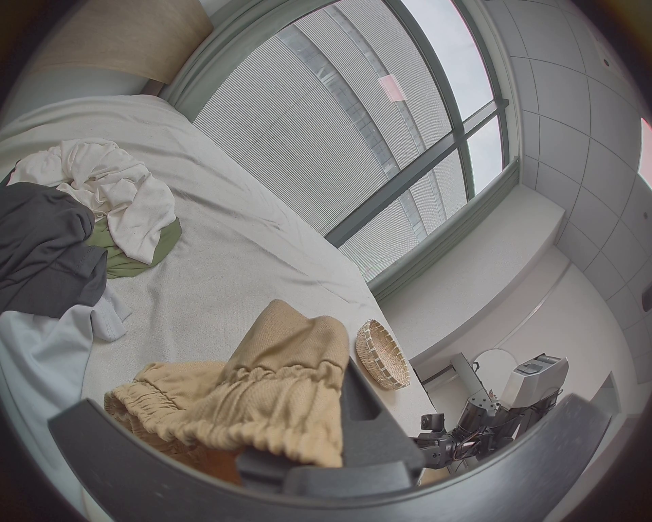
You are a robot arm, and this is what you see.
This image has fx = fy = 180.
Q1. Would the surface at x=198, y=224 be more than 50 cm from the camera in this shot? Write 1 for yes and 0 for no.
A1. 0

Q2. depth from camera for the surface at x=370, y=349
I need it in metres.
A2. Approx. 0.477 m.

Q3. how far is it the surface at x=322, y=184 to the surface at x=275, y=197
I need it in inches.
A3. Approx. 15.6 in.

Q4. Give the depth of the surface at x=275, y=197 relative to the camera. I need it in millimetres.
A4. Approx. 1029 mm.

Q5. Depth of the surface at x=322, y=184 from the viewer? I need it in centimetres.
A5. Approx. 123.6 cm.

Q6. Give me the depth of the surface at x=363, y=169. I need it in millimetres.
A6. Approx. 1245 mm.

